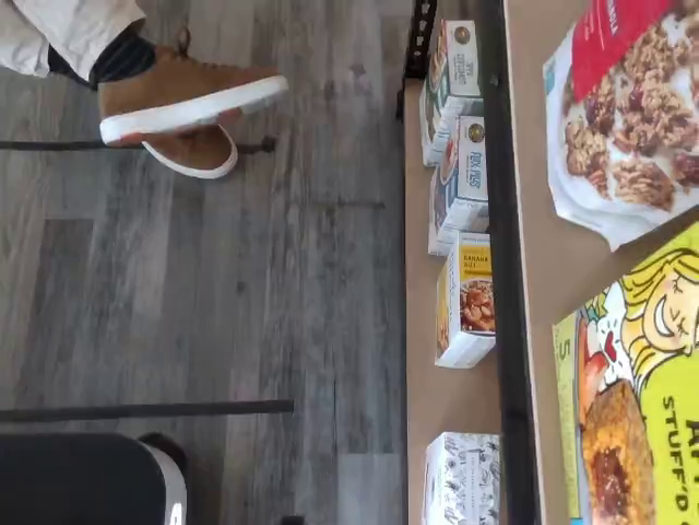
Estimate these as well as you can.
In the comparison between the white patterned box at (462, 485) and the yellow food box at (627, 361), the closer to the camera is the yellow food box.
